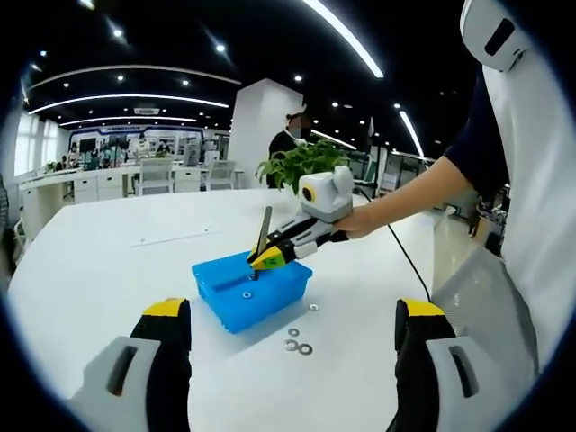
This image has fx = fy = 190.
Query: How far does the blue container located at x=270, y=298 lie from the point of view of this shot in inches? Roughly is fine.
Result: 10 in
Query: Tell me how far into the scene pixel x=186, y=109 sits, measured from the camera. I need it in inches. Roughly is fine.
Result: 166 in
Query: Which is farther out, pixel x=274, y=196 or pixel x=340, y=202?
Result: pixel x=274, y=196
Query: Tell me the depth offset from pixel x=177, y=283 to pixel x=346, y=67. I need it in inches. Roughly is fine.
Result: 83 in
Query: Camera-to-pixel x=310, y=300 range in inches? Roughly is fine.
Result: 12 in
Query: Distance of pixel x=428, y=140 from the lens in inches? Roughly is fine.
Result: 160 in
